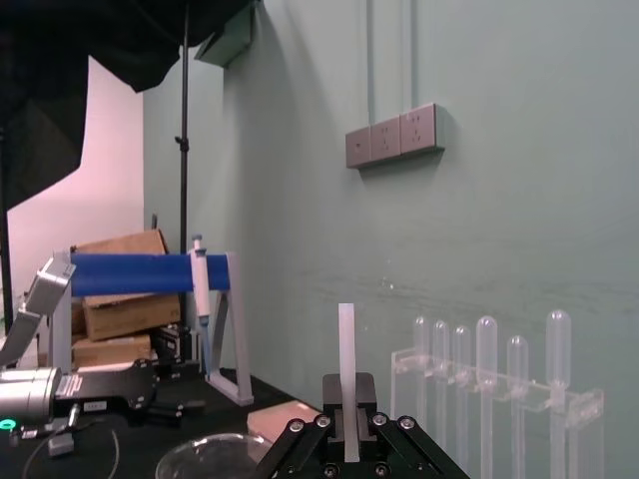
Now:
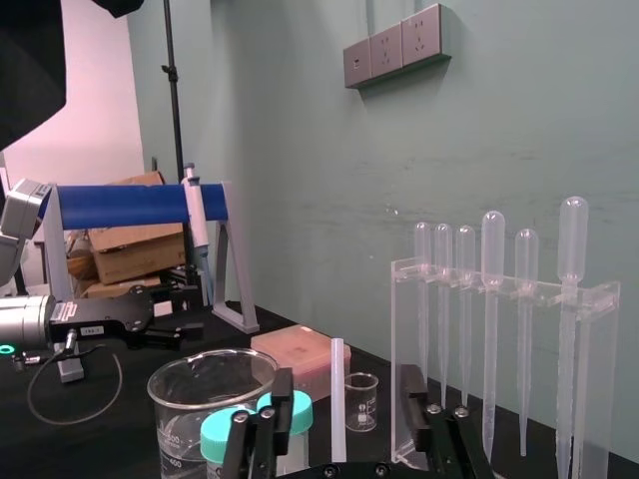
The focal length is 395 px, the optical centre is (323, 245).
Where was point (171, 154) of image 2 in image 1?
[174, 216]
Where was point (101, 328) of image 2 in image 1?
[104, 404]
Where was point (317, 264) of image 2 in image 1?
[311, 333]
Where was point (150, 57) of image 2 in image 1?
[161, 124]
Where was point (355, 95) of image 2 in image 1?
[355, 174]
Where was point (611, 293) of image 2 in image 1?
[596, 401]
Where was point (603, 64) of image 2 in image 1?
[580, 167]
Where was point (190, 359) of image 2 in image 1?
[195, 443]
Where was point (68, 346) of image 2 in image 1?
[71, 423]
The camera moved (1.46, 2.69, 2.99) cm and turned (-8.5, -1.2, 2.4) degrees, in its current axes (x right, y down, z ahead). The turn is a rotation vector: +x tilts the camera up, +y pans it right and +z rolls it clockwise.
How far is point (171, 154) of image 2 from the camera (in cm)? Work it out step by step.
Match in image 1: (174, 216)
Lens distortion: small
Corrected for the turn = (174, 216) rotated by (8.5, 1.2, -2.4) degrees = (178, 163)
Disparity in y = 163 − 154 = 9 px, too small to triangulate
Estimated depth ≈ 210.8 cm
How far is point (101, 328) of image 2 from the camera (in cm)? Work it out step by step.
Match in image 1: (104, 404)
Lens distortion: small
Corrected for the turn = (104, 404) rotated by (8.5, 1.2, -2.4) degrees = (130, 346)
Disparity in x = 130 − 101 = 29 px
Pixels from centre = 130 − 323 = -193 px
Depth = (focal length × move right − pixels from centre × move ahead) ÷ disparity = (395 × 1.46 − (-193) × 2.99) ÷ 29 = (576.7 − (-577.07)) ÷ 29 = 1153.77 ÷ 29 = 39.8 cm
